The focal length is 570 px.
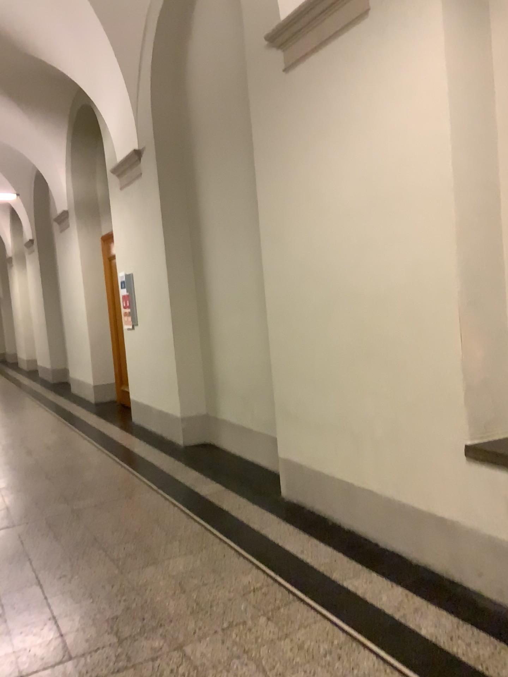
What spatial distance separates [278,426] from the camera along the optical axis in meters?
4.03

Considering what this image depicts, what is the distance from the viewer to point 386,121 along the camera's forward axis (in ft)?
9.15

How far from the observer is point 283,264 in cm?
373

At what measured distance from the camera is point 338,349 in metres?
3.31

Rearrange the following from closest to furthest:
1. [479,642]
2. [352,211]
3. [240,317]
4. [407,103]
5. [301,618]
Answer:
[479,642], [301,618], [407,103], [352,211], [240,317]

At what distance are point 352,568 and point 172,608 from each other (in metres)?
0.92

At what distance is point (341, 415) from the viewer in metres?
3.35

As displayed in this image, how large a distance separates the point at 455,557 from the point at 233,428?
2562mm

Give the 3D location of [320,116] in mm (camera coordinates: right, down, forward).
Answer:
(385, -1227, 3229)

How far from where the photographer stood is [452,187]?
2.53m

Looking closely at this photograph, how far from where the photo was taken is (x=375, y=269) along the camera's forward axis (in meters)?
2.96

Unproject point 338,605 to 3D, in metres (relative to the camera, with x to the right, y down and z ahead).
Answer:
(0.39, 1.25, 2.57)

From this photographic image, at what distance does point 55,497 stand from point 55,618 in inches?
71.8

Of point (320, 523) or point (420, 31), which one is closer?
point (420, 31)

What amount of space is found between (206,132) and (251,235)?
41.6 inches

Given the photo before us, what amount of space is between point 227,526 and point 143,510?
0.71 metres

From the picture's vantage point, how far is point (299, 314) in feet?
11.9

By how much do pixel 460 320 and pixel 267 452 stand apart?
250 cm

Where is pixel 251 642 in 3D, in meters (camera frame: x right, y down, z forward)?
(-0.01, 1.29, 2.34)

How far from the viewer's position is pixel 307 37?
3.24 metres

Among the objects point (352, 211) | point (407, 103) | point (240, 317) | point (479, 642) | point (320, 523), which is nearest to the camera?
point (479, 642)

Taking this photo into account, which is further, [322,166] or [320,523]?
[320,523]

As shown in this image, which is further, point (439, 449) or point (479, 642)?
point (439, 449)
